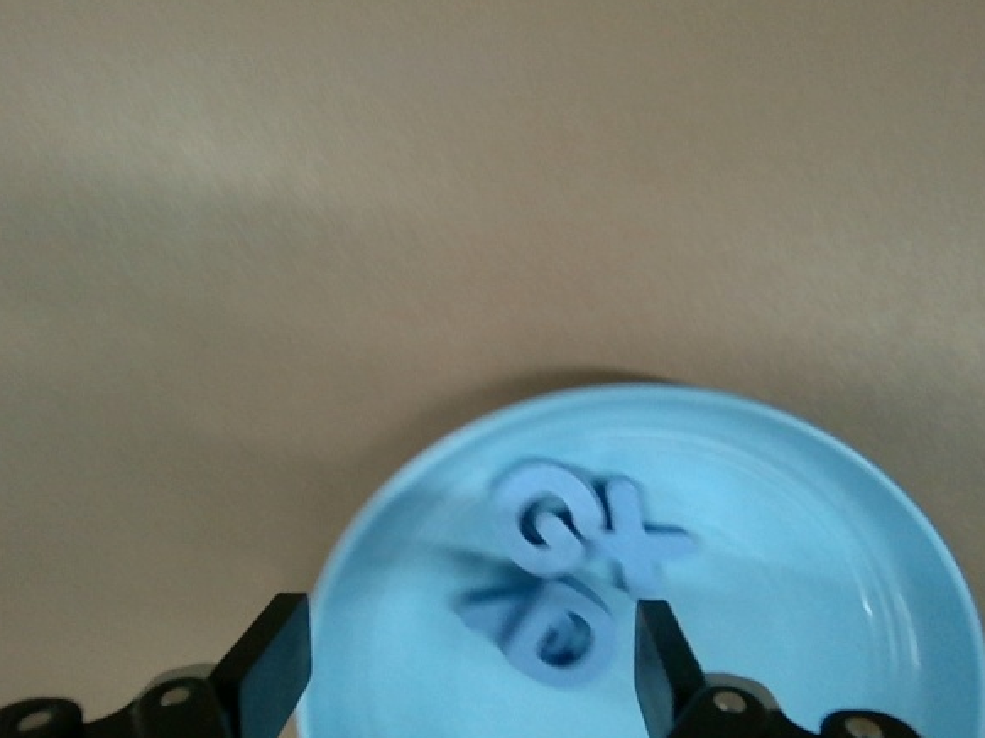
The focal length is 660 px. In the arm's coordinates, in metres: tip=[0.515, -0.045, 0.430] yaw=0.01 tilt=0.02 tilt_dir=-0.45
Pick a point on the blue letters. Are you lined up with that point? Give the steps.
Blue letters: at (568, 569)
Going straight down, the gripper lands at: (479, 569)
Gap right in the picture ≈ 0.028 m
Gap up in the picture ≈ 0.002 m
Picture right, in the arm's axes = (cos(yaw), sin(yaw)) = (cos(0.01), sin(0.01)) = (1.000, 0.010)
Picture up, in the arm's axes = (-sin(yaw), cos(yaw)) = (-0.010, 1.000)
Move = gap right × picture right + gap up × picture up = 0.028 × (1.000, 0.010) + 0.002 × (-0.010, 1.000) = (0.028, 0.002) m
Target = tip + move = (0.515, -0.045) + (0.028, 0.002) = (0.543, -0.043) m
Distance to move = √(0.028² + 0.002²) = 0.028 m
Lined up (within 0.02 m)? 0.028 ≥ 0.02, so no
